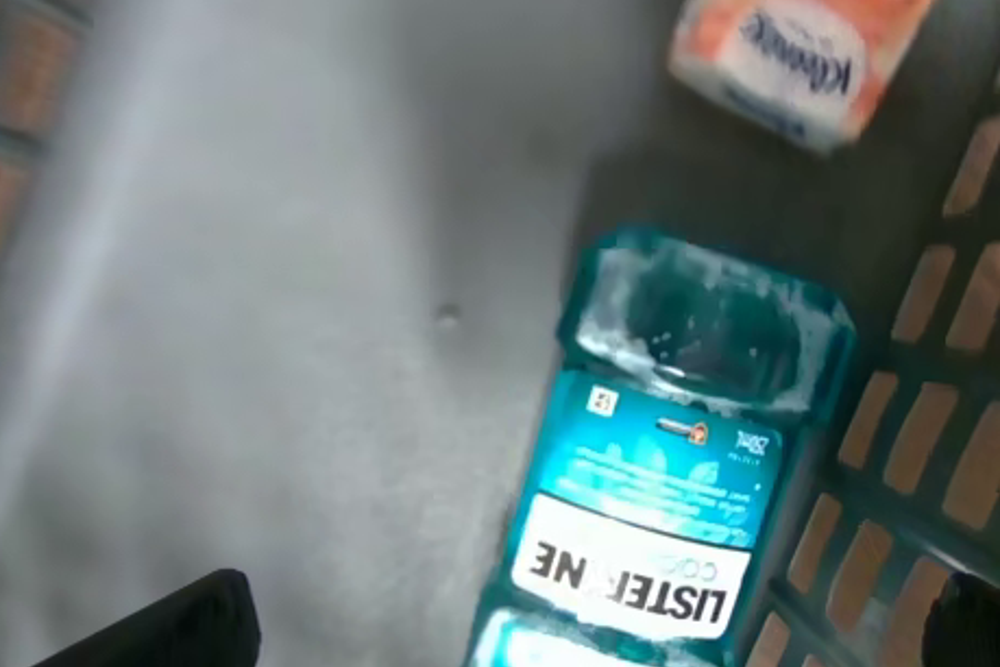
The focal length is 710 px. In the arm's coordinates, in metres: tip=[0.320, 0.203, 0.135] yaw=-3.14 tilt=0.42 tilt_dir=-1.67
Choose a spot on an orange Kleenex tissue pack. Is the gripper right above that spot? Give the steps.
Orange Kleenex tissue pack: pixel (811, 33)
Where the gripper would land: (567, 479)
Error right in the image ≈ 0.064 m
Error up in the image ≈ 0.119 m
Image right, in the arm's axes = (cos(yaw), sin(yaw)) = (cos(-3.14), sin(-3.14)) = (-1.000, -0.002)
Image up, in the arm's axes = (-sin(yaw), cos(yaw)) = (0.002, -1.000)
Move = error right * image right + error up * image up = 0.064 * (-1.000, -0.002) + 0.119 * (0.002, -1.000) = (-0.064, -0.119) m
Goal = tip + move = (0.320, 0.203) + (-0.064, -0.119) = (0.256, 0.084) m
Length of the move = sqrt((-0.064)^2 + (-0.119)^2) = 0.135 m
Lined up (within 0.02 m)? 0.135 >= 0.02, so no
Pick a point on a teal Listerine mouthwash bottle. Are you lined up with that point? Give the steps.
Teal Listerine mouthwash bottle: pixel (663, 493)
Where the gripper would land: (567, 479)
Error right in the image ≈ 0.025 m
Error up in the image ≈ -0.003 m
Image right, in the arm's axes = (cos(yaw), sin(yaw)) = (cos(-3.14), sin(-3.14)) = (-1.000, -0.002)
Image up, in the arm's axes = (-sin(yaw), cos(yaw)) = (0.002, -1.000)
Move = error right * image right + error up * image up = 0.025 * (-1.000, -0.002) + (-0.003) * (0.002, -1.000) = (-0.025, 0.003) m
Goal = tip + move = (0.320, 0.203) + (-0.025, 0.003) = (0.295, 0.206) m
Length of the move = sqrt((-0.025)^2 + 0.003^2) = 0.025 m
Lined up (within 0.02 m)? 0.025 >= 0.02, so no
